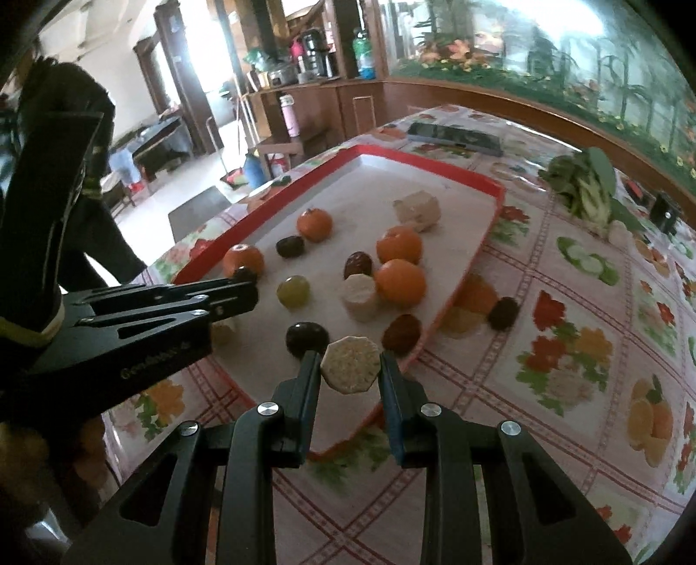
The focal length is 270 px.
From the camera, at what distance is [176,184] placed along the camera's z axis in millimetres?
2502

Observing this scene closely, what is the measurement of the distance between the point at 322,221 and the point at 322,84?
4.550 ft

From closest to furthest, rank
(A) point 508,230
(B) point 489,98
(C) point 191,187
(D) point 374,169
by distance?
(A) point 508,230, (D) point 374,169, (B) point 489,98, (C) point 191,187

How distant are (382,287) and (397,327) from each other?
0.091ft

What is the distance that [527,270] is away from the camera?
196 millimetres

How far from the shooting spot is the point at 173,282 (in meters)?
0.21

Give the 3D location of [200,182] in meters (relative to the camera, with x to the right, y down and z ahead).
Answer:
(-1.499, -1.106, 2.312)

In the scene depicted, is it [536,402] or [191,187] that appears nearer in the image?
[536,402]

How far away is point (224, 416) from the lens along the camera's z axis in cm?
15.5

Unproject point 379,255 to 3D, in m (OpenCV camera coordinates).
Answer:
(0.026, -0.026, 0.203)

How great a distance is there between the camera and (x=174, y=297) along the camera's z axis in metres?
0.14

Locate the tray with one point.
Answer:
[478, 244]

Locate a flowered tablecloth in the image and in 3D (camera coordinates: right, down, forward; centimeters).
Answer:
(565,348), at (16.4, 4.4, 14.7)

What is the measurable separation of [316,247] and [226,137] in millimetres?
3963

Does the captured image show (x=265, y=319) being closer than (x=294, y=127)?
Yes

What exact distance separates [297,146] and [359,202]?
46.22 inches

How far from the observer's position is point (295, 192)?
282 millimetres

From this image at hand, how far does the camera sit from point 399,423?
73 millimetres

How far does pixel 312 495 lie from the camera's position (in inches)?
4.73
